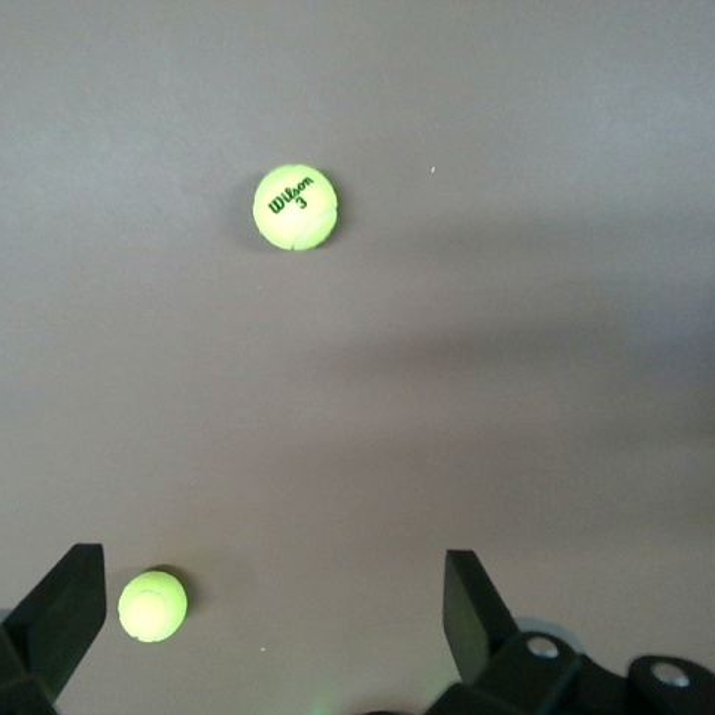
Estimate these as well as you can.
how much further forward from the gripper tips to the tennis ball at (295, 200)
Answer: 29.8 cm.
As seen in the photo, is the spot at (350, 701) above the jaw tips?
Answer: No.
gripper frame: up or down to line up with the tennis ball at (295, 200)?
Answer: Up.
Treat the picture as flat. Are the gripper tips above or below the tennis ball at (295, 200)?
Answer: Below.
